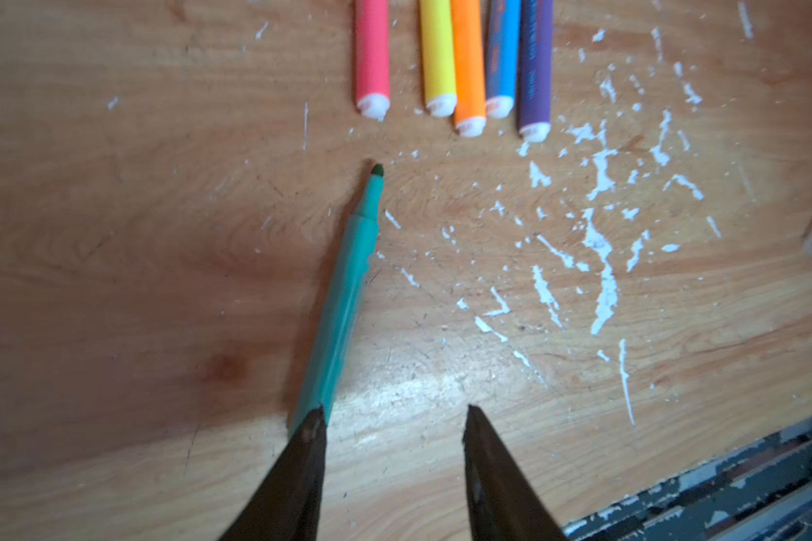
Carrying the green pen located at <343, 297> to the purple pen located at <538, 21> means a horizontal move to the right in the frame.
Horizontal move in the image needed to bring the purple pen located at <538, 21> to the pink pen located at <372, 77>: left.
From the camera's view, the hand is located, with respect to the yellow pen located at <434, 4>, on the left.
In this shot, the vertical image direction of the pink pen located at <372, 77> with respect to the green pen located at <343, 297> is up.
In image terms, the vertical direction the purple pen located at <538, 21> must move to reach the green pen located at <343, 297> is down.
